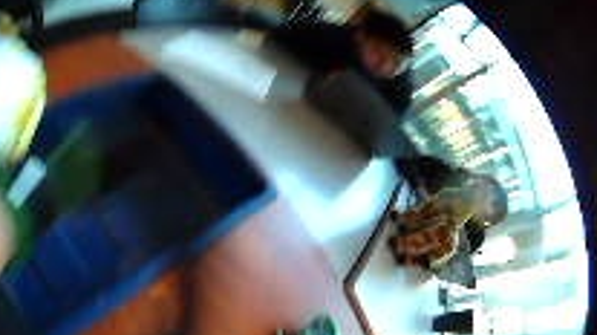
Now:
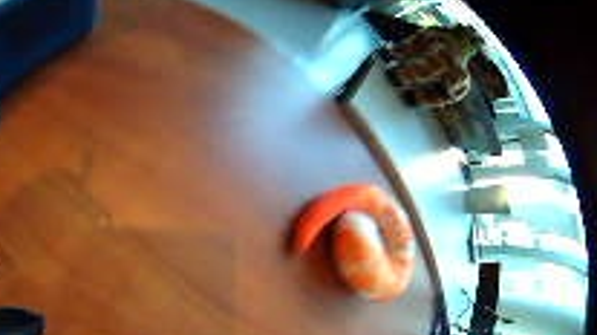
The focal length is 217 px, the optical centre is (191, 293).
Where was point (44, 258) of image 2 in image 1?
out of view
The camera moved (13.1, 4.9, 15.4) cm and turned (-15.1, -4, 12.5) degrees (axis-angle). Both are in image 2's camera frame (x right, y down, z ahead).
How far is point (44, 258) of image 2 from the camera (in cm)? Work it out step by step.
In image 1: out of view, so can't triangulate
Depth by eye ≈ 12.9 cm
